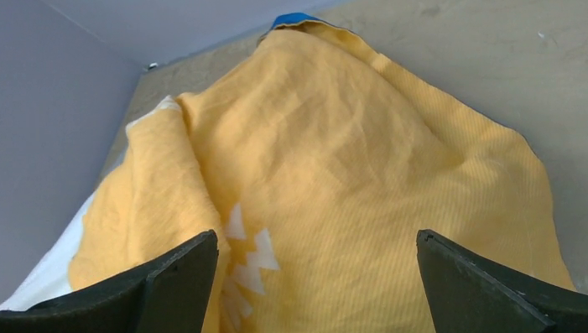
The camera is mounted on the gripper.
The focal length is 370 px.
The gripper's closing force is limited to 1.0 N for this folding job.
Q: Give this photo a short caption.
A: Crumpled yellow cloth between gripper fingers
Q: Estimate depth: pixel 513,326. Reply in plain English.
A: The estimated depth of pixel 513,326 from the camera is 0.072 m.
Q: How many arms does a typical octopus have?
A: A typical octopus has eight arms.
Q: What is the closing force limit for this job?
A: The closing force is limited to 1.0 N.
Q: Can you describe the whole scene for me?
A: A large yellow-orange cloth lies rumpled on a greyish surface, with some white jagged shapes on it and a bit of blue at its far edge. A plain pale wall or panel rises at the upper left. Two black gripper fingers reach in from the bottom corners.
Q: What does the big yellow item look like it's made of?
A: Soft woven fabric
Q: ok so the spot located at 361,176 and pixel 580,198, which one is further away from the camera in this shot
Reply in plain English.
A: Of the spot located at 361,176 and pixel 580,198, the one with the larger depth is pixel 580,198.
